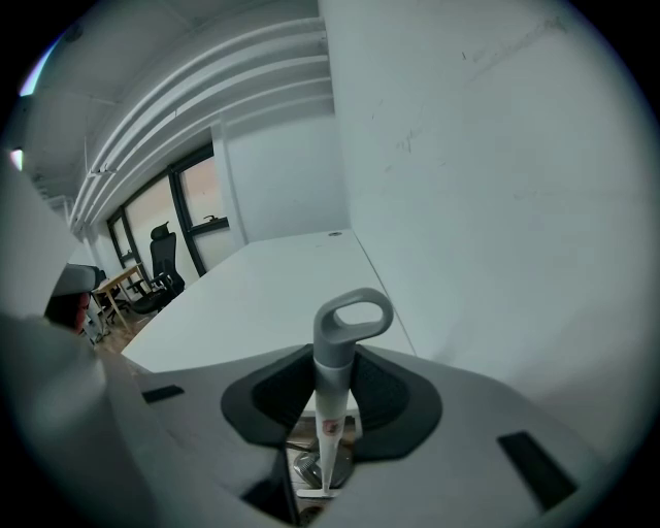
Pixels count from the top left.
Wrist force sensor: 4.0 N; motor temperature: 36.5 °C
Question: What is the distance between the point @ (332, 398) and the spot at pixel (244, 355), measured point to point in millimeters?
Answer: The point @ (332, 398) and the spot at pixel (244, 355) sit about 171 millimeters from each other.

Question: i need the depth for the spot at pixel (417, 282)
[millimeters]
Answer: The depth of the spot at pixel (417, 282) is 164 millimeters.

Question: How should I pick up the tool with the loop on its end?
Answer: Grip it firmly by the grey handle near the loop and keep it upright as you lift.

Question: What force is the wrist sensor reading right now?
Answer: The wrist force sensor reads 4.0 N.

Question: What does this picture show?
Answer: A fisheye view of a gripper with dark pads around a grey and white tool with a loop handle, in front of a white table in an office-like room.

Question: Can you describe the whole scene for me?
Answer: A long white tabletop runs alongside a plain, slightly scuffed white wall, with white pipes overhead. On the left are dark-framed windows, a black office chair and a wooden table. In the foreground, a gripper with dark pads is positioned around a grey and white tool with a loop at the top.

